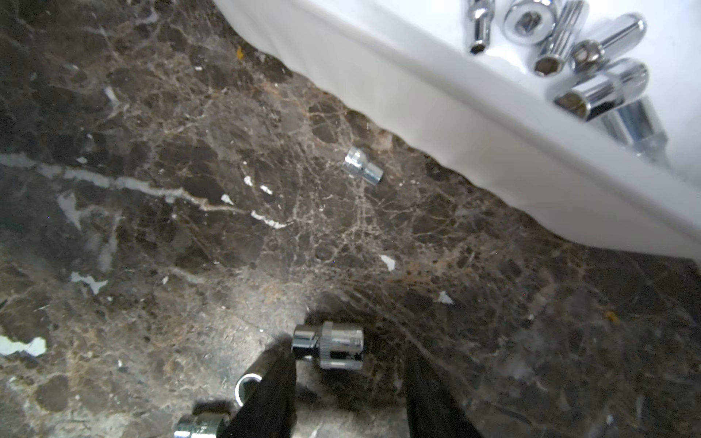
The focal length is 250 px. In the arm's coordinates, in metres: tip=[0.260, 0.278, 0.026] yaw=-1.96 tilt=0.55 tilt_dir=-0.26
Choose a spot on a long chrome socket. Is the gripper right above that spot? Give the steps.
Long chrome socket: pixel (621, 34)
Where the gripper would land: (348, 364)
Offset right in the image: about 0.111 m
Offset up in the image: about 0.123 m
Image right, in the arm's axes = (cos(yaw), sin(yaw)) = (cos(-1.96), sin(-1.96)) = (-0.379, -0.925)
Image up, in the arm's axes = (-sin(yaw), cos(yaw)) = (0.925, -0.379)
Move = offset right * image right + offset up * image up = 0.111 * (-0.379, -0.925) + 0.123 * (0.925, -0.379) = (0.072, -0.149) m
Target = tip + move = (0.260, 0.278) + (0.072, -0.149) = (0.332, 0.129) m
Distance to move = sqrt(0.072^2 + (-0.149)^2) = 0.165 m
Lined up (within 0.02 m)? 0.165 >= 0.02, so no
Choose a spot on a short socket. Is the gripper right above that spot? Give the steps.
Short socket: pixel (531, 15)
Where the gripper would land: (348, 364)
Offset right in the image: about 0.078 m
Offset up in the image: about 0.135 m
Image right, in the arm's axes = (cos(yaw), sin(yaw)) = (cos(-1.96), sin(-1.96)) = (-0.379, -0.925)
Image up, in the arm's axes = (-sin(yaw), cos(yaw)) = (0.925, -0.379)
Move = offset right * image right + offset up * image up = 0.078 * (-0.379, -0.925) + 0.135 * (0.925, -0.379) = (0.095, -0.123) m
Target = tip + move = (0.260, 0.278) + (0.095, -0.123) = (0.355, 0.155) m
Distance to move = sqrt(0.095^2 + (-0.123)^2) = 0.155 m
Lined up (within 0.02 m)? 0.155 >= 0.02, so no
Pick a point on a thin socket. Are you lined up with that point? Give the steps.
Thin socket: pixel (556, 49)
Where the gripper would land: (348, 364)
Offset right in the image: about 0.086 m
Offset up in the image: about 0.118 m
Image right, in the arm's axes = (cos(yaw), sin(yaw)) = (cos(-1.96), sin(-1.96)) = (-0.379, -0.925)
Image up, in the arm's axes = (-sin(yaw), cos(yaw)) = (0.925, -0.379)
Move = offset right * image right + offset up * image up = 0.086 * (-0.379, -0.925) + 0.118 * (0.925, -0.379) = (0.077, -0.124) m
Target = tip + move = (0.260, 0.278) + (0.077, -0.124) = (0.337, 0.154) m
Distance to move = sqrt(0.077^2 + (-0.124)^2) = 0.146 m
Lined up (within 0.02 m)? 0.146 >= 0.02, so no
